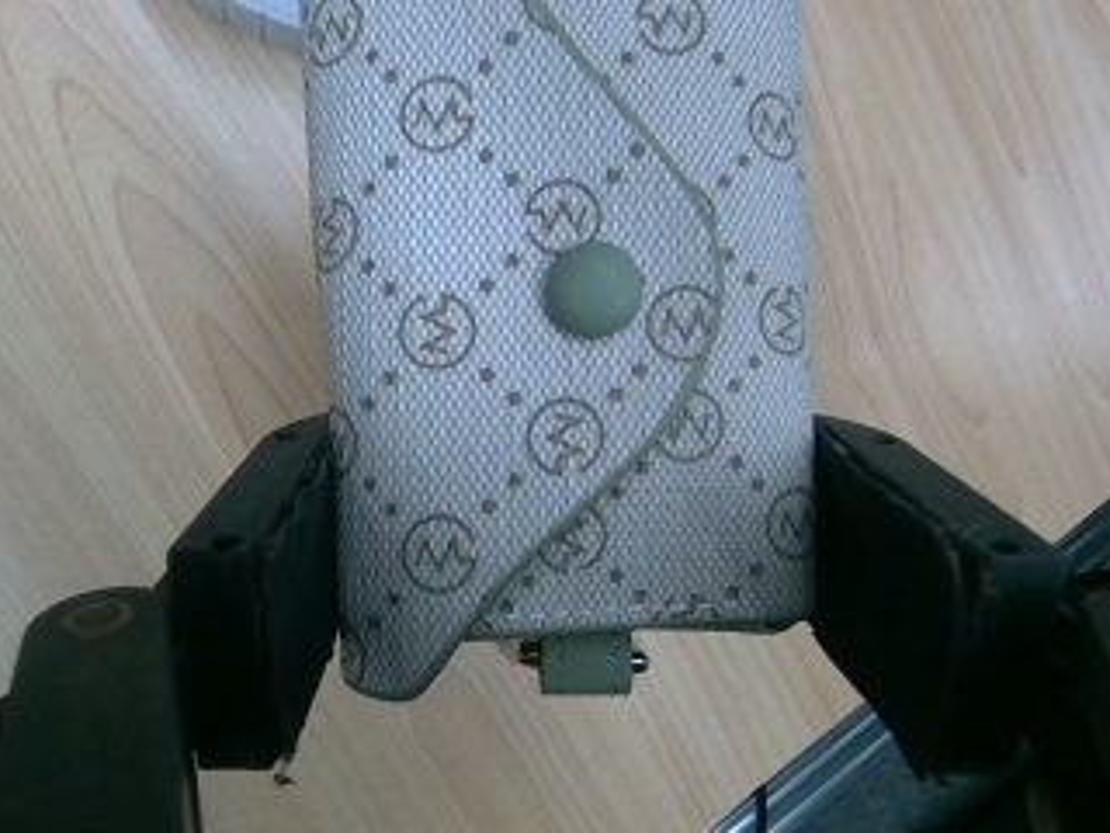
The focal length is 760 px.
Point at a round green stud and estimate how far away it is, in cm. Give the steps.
Location: (594, 282)
Edge pixels: (546, 289), (643, 289)
Size in the image = 643 - 546 = 97 px
Physical size: about 1.0 cm
Distance = focal length * physical size / size in the image = 760 * 1.0 / 97 = 7.8 cm
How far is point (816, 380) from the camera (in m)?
0.262
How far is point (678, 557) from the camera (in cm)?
8.5
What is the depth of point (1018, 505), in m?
0.290
